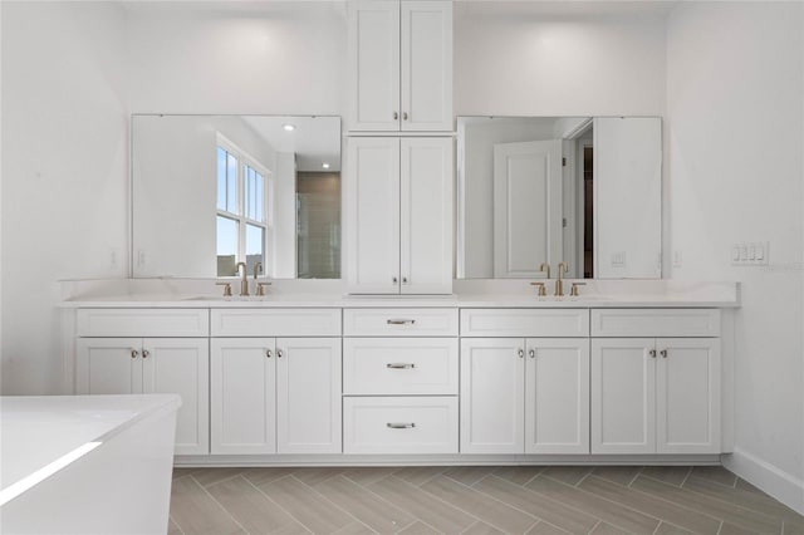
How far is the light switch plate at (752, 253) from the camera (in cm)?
207.8
